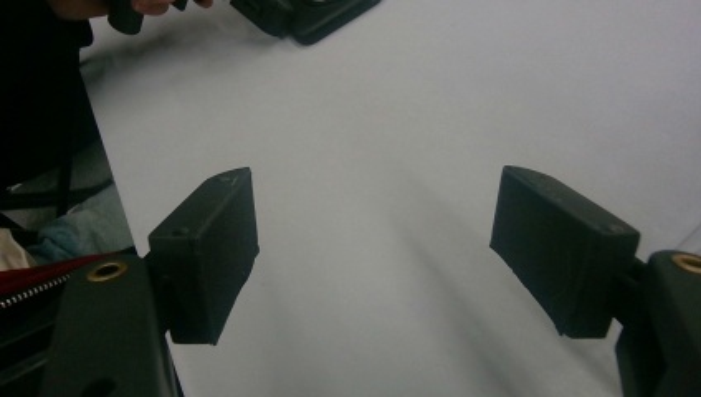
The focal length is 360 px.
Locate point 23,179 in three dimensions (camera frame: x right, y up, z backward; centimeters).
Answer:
(-104.6, 6.0, -114.5)

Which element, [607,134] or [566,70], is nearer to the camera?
[607,134]

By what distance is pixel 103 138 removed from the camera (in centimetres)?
28.2

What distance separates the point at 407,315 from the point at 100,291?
11.8 centimetres

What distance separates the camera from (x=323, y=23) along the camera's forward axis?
256 mm

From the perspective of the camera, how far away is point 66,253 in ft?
0.95

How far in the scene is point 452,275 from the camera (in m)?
0.16

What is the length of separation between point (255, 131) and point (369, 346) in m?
0.15

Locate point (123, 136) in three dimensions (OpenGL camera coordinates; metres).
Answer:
(-0.175, 0.048, -0.276)

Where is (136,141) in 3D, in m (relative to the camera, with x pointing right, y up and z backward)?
(-0.160, 0.042, -0.268)

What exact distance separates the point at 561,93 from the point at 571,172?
0.05 metres

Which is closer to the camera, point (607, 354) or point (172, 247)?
point (172, 247)

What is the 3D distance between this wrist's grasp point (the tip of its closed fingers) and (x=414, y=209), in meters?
0.07

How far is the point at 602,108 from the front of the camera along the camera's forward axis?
0.572 ft

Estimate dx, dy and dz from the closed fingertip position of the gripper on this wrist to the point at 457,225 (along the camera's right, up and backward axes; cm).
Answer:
(4.1, -0.6, -5.4)

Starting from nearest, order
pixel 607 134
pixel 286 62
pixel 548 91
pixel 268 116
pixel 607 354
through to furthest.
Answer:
pixel 607 354 < pixel 607 134 < pixel 548 91 < pixel 268 116 < pixel 286 62

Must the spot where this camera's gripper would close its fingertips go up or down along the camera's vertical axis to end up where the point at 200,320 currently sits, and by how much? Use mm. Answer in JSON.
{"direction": "down", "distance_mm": 18}

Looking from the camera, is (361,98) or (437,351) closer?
(437,351)

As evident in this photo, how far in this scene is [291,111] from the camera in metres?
0.24

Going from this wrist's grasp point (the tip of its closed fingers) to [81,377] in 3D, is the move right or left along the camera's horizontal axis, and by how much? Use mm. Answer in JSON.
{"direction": "left", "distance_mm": 45}

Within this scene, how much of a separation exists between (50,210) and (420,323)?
1.48 meters

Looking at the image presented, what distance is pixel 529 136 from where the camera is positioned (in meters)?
0.18

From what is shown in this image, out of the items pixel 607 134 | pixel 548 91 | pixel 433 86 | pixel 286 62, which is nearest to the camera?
pixel 607 134

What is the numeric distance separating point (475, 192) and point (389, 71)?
0.10 metres

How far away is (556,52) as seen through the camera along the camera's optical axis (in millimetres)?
199

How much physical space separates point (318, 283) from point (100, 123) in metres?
0.25

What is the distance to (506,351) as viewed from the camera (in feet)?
0.45
